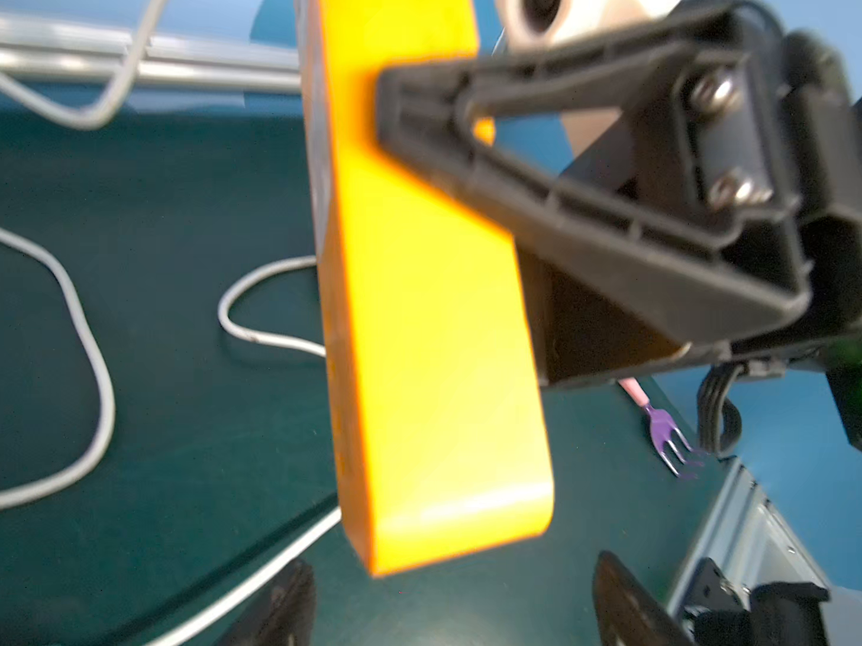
Q: From the wrist camera view, how far is the orange power strip at pixel (419, 319) from the fingertips in meters?
A: 0.059 m.
